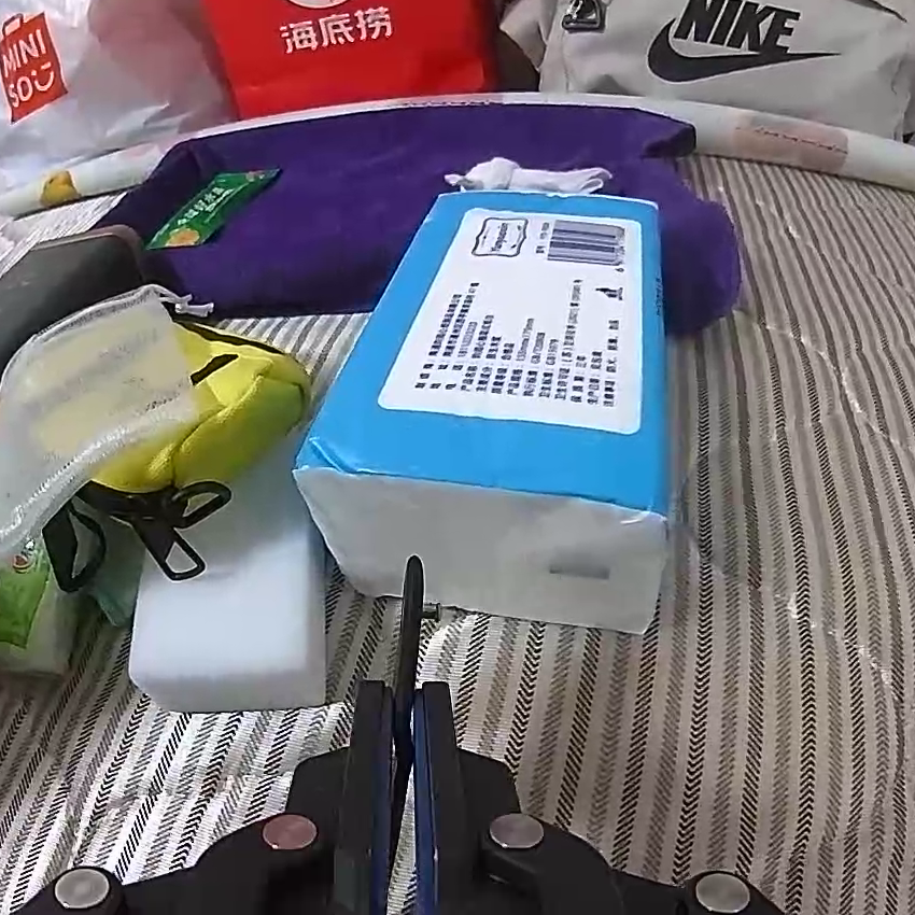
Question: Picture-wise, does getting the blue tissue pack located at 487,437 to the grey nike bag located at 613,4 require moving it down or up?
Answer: Up

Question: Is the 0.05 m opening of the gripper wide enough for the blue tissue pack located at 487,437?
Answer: No

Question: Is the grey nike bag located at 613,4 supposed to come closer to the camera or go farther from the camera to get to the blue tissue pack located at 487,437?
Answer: Closer

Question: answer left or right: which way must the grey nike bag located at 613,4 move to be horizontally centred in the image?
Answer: Left

